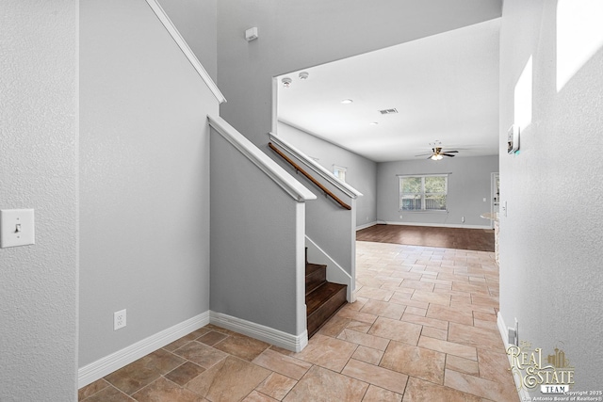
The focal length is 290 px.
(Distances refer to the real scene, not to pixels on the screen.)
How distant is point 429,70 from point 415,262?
9.88 ft

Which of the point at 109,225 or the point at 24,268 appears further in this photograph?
the point at 109,225

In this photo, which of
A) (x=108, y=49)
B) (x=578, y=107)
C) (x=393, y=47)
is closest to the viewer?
(x=578, y=107)

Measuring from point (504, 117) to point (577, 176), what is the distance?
165 cm

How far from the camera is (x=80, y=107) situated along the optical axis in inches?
64.2

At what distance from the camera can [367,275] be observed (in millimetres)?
4078

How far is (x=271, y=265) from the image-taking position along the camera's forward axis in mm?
2152

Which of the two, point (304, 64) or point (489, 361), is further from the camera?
point (304, 64)

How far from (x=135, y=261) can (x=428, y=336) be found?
2.26 meters

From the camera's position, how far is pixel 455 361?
6.39ft

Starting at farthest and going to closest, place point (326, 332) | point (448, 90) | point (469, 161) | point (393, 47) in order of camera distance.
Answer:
point (469, 161) > point (448, 90) > point (393, 47) > point (326, 332)

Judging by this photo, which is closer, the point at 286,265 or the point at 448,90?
the point at 286,265

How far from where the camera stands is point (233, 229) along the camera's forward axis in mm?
2334

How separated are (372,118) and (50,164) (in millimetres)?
5245

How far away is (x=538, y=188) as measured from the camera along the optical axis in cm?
130

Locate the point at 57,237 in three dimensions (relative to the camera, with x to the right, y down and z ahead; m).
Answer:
(-0.80, 0.12, 0.95)

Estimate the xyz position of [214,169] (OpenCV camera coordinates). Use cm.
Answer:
(-73, -26, 243)

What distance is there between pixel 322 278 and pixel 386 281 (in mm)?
1136

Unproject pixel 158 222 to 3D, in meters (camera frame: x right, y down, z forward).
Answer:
(-1.02, 0.15, 2.06)

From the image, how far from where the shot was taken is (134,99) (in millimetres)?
1915

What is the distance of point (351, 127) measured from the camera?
620 centimetres

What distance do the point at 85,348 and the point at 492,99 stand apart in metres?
5.52

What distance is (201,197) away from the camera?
239cm
